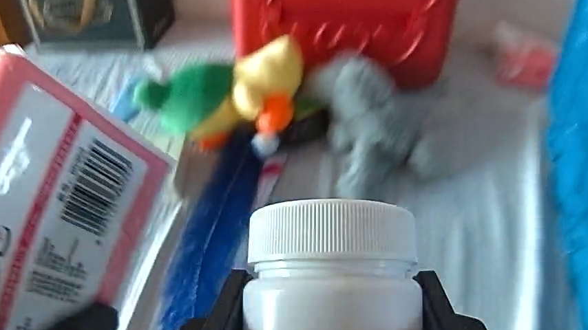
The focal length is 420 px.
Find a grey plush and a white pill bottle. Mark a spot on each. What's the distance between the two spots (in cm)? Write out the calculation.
Grey plush: pixel (381, 127), depth: about 43.9 cm
White pill bottle: pixel (332, 301), depth: about 8.7 cm
Difference in the image plane: about 8.9 cm
Depth difference = 43.9 - 8.7 = 35.2 cm
Straight-line distance = sqrt(difference in the image plane^2 + depth difference^2) = sqrt(8.9^2 + 35.2^2) = 36.3 cm
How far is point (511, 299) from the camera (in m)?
0.371
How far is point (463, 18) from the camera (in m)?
0.650
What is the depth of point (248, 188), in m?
0.437
